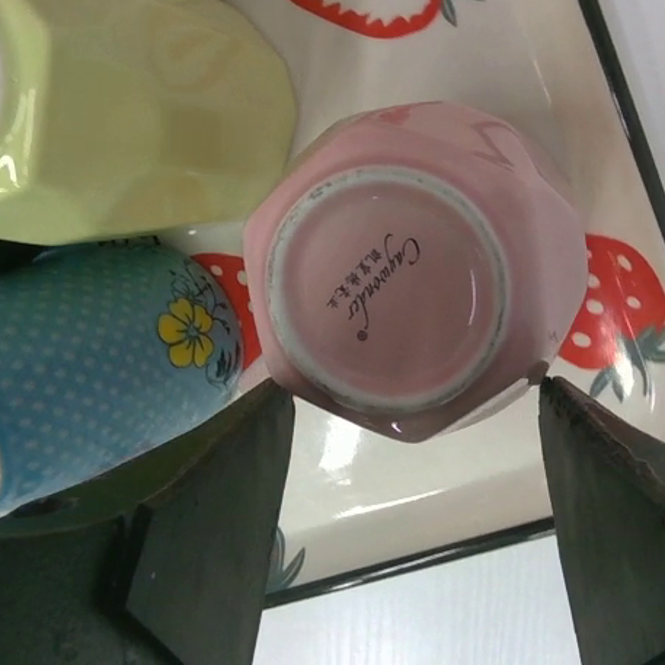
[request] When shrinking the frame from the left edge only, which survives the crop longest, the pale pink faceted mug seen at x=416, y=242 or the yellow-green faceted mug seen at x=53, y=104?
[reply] the pale pink faceted mug
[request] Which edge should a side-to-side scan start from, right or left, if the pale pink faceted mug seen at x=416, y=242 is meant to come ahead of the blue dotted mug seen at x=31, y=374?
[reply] right
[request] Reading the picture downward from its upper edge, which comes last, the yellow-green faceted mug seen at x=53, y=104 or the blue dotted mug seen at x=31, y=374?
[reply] the blue dotted mug
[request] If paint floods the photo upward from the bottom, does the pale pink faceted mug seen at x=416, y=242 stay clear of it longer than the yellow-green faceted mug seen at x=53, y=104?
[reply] no
